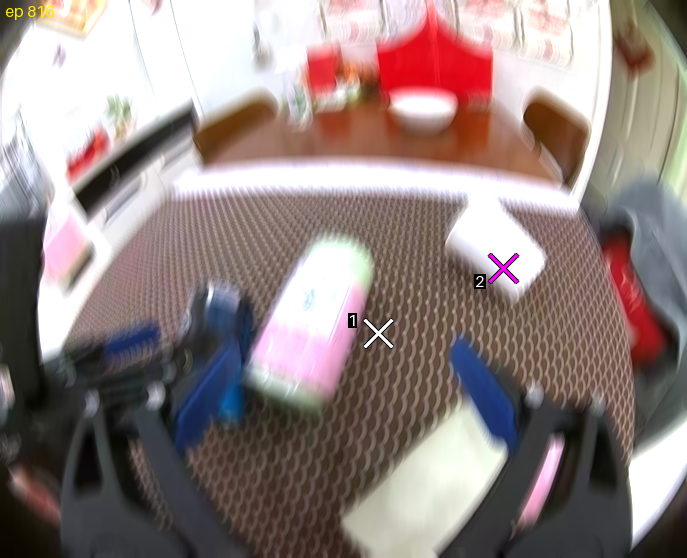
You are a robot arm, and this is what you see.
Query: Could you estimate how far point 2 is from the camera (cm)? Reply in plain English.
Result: Roughly 20.5 centimeters from the viewpoint.
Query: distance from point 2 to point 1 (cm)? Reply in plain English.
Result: The distance is about 12.6 centimeters.
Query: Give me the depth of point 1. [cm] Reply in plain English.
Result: The camera is 22.6 centimeters from point 1.
